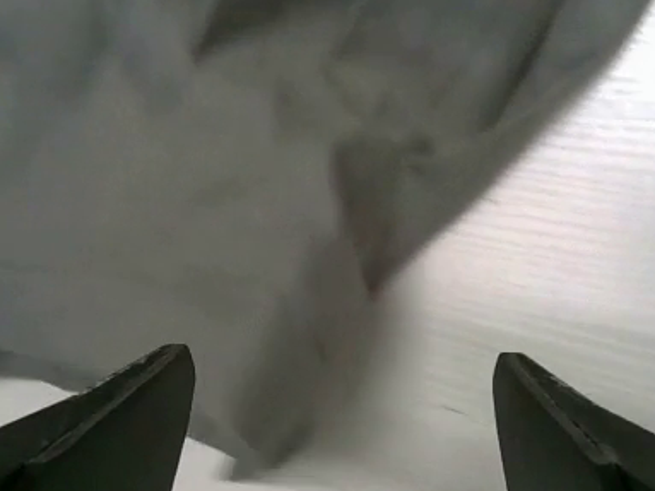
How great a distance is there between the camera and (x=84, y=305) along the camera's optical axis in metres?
0.337

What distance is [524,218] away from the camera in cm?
23.9

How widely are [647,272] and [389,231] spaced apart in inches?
3.74

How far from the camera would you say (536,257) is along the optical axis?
23.7 cm

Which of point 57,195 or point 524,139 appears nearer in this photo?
point 524,139

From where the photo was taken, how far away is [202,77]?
303 mm

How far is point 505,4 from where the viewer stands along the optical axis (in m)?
0.231

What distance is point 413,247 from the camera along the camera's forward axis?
25.8 cm

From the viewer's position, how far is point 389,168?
0.837ft

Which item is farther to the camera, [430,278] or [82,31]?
[82,31]

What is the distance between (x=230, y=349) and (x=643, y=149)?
18.3 centimetres

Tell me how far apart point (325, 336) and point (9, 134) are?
0.211 metres

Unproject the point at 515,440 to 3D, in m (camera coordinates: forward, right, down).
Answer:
(0.122, 0.036, 0.037)

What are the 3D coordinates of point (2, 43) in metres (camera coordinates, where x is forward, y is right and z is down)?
(0.366, -0.169, -0.105)

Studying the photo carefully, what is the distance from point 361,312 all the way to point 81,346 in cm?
15.4

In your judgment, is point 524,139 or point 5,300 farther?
point 5,300

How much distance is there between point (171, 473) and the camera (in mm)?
137

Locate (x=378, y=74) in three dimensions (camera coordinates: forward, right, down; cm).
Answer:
(25.7, 2.0, -6.4)

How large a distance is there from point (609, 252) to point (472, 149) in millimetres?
61

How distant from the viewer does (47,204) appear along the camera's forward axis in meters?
0.351

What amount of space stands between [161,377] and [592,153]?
0.168 meters
